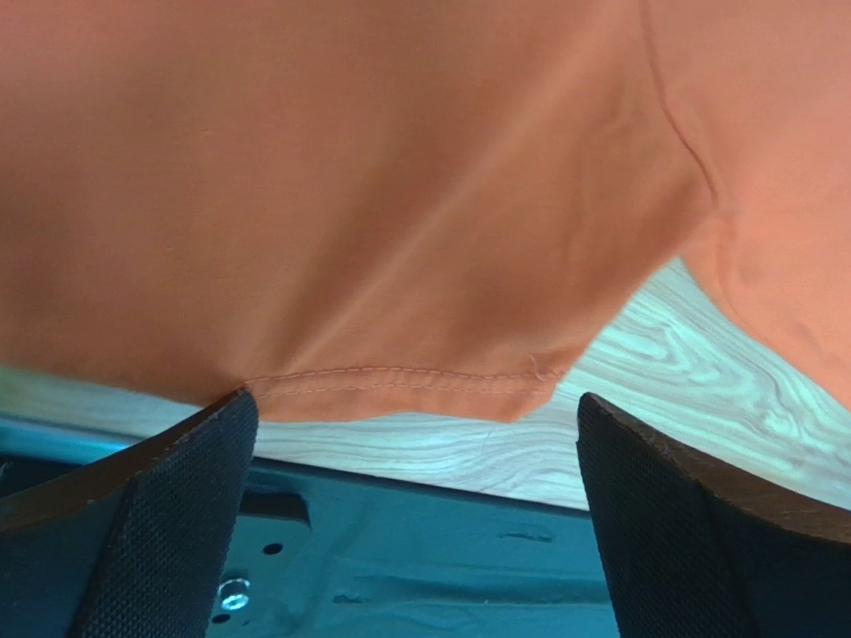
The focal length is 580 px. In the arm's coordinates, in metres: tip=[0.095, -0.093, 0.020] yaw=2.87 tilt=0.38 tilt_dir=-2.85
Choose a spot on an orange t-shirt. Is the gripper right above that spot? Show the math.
Orange t-shirt: at (308, 200)
Spot straight below the gripper: (395, 356)
Error right in the image: about -0.019 m
Error up in the image: about 0.052 m
Image right, in the arm's axes = (cos(yaw), sin(yaw)) = (cos(2.87), sin(2.87)) = (-0.963, 0.268)
Image up, in the arm's axes = (-sin(yaw), cos(yaw)) = (-0.268, -0.963)
Move = error right * image right + error up * image up = -0.019 * (-0.963, 0.268) + 0.052 * (-0.268, -0.963) = (0.004, -0.055) m
New position = tip + move = (0.095, -0.093) + (0.004, -0.055) = (0.099, -0.148) m
Distance to move = sqrt(0.004^2 + (-0.055)^2) = 0.055 m
Lined up (within 0.02 m)? 0.055 >= 0.02, so no
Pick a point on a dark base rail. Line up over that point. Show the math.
Dark base rail: at (415, 588)
Spot straight below the gripper: (395, 356)
Error right in the image: about 0.006 m
Error up in the image: about -0.130 m
Image right, in the arm's axes = (cos(yaw), sin(yaw)) = (cos(2.87), sin(2.87)) = (-0.963, 0.268)
Image up, in the arm's axes = (-sin(yaw), cos(yaw)) = (-0.268, -0.963)
Move = error right * image right + error up * image up = 0.006 * (-0.963, 0.268) + (-0.130) * (-0.268, -0.963) = (0.029, 0.127) m
New position = tip + move = (0.095, -0.093) + (0.029, 0.127) = (0.124, 0.034) m
Distance to move = sqrt(0.029^2 + 0.127^2) = 0.130 m
Lined up before the move (within 0.02 m)? 0.130 >= 0.02, so no
